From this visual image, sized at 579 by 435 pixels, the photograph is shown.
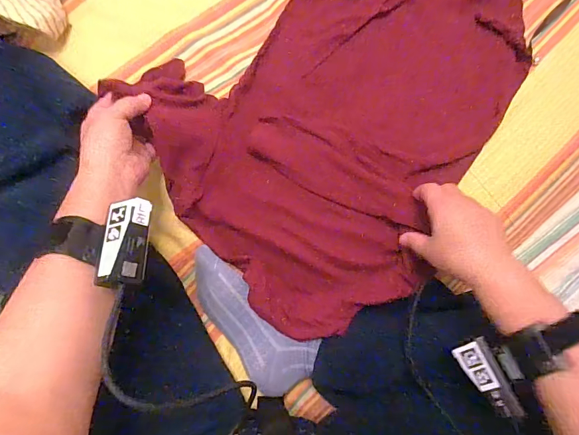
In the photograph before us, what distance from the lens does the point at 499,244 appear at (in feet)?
1.189

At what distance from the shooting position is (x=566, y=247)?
524 millimetres

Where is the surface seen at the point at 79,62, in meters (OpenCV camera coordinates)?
(-0.273, -0.203, 0.509)

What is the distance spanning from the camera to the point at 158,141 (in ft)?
1.451

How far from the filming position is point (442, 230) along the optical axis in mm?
382

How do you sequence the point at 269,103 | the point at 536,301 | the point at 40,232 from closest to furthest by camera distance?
the point at 536,301 < the point at 40,232 < the point at 269,103

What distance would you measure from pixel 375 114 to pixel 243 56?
19.0cm

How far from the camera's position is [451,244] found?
0.373 meters

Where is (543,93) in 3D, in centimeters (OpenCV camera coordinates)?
(34.3, -16.8, 50.7)

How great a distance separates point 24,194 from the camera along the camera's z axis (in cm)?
41.9

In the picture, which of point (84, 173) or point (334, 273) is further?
point (334, 273)

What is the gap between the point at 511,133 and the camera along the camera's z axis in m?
0.501

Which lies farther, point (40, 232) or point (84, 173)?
point (40, 232)

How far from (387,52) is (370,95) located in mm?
64

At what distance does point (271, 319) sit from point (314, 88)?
0.297 meters

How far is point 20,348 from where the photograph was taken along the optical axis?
0.262 m

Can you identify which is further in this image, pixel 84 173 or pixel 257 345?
pixel 257 345

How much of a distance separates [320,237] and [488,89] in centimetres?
29.3

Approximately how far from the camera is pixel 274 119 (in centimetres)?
49.3

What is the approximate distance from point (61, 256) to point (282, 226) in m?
0.248

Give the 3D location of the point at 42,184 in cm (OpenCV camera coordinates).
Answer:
(-26.7, -3.6, 42.9)

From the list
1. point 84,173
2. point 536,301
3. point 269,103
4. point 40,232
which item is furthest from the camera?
point 269,103

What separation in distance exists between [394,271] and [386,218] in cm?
6.6
